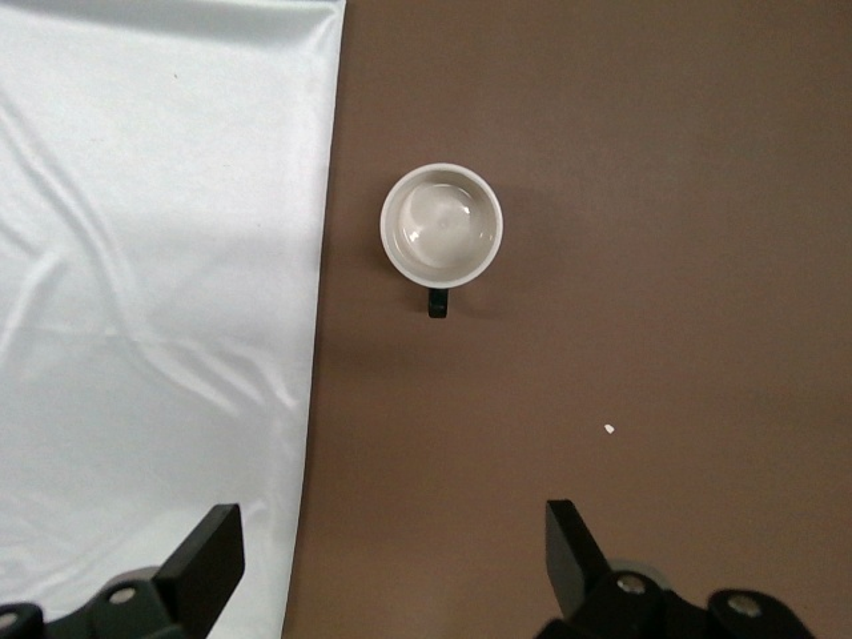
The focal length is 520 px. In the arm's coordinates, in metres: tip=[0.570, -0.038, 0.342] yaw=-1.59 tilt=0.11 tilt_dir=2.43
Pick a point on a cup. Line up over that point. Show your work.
Cup: at (442, 216)
Spot straight below the gripper: (438, 313)
Offset right in the picture ≈ 0.004 m
Offset up in the picture ≈ 0.093 m
Picture right, in the arm's axes = (cos(yaw), sin(yaw)) = (cos(-1.59), sin(-1.59)) = (-0.019, -1.000)
Picture up, in the arm's axes = (-sin(yaw), cos(yaw)) = (1.000, -0.019)
Move = offset right · picture right + offset up · picture up = 0.004 · (-0.019, -1.000) + 0.093 · (1.000, -0.019) = (0.093, -0.006) m
New position = tip + move = (0.570, -0.038) + (0.093, -0.006) = (0.663, -0.044) m
Length of the move = √(0.093² + (-0.006)²) = 0.093 m
Lined up before the move (within 0.02 m)? 0.093 ≥ 0.02, so no
